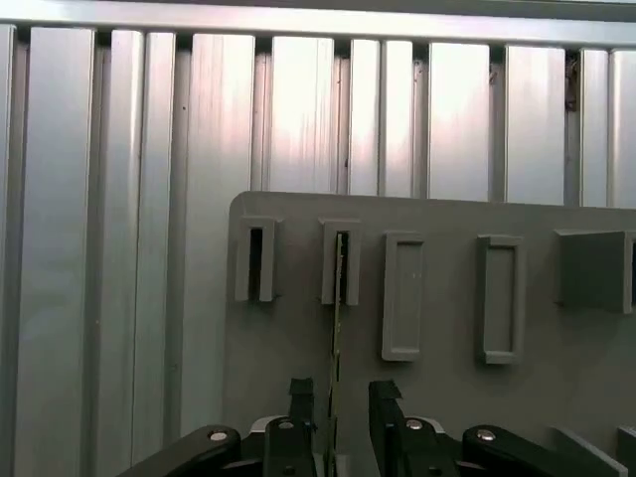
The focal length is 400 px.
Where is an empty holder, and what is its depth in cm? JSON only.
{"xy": [402, 296], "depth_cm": 18.0}
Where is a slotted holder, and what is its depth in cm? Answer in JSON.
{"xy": [340, 260], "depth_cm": 16.6}
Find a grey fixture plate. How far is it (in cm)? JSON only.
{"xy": [556, 398], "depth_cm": 18.9}
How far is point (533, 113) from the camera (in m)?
0.200
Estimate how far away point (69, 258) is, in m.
0.191
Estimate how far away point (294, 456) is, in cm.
9.4
